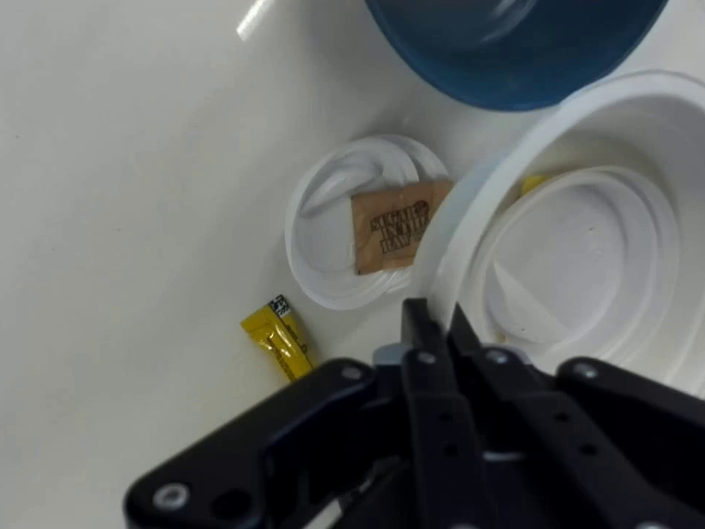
In this image, the depth of point (x=114, y=344) is roughly 29.3 cm.
The distance between the lens and point (x=172, y=372) is 31.1 cm.
Checking point (x=471, y=90) against point (x=258, y=367), the farther from the camera turns out to be point (x=258, y=367).
In camera coordinates, point (x=392, y=34) has a depth of 23.7 cm.
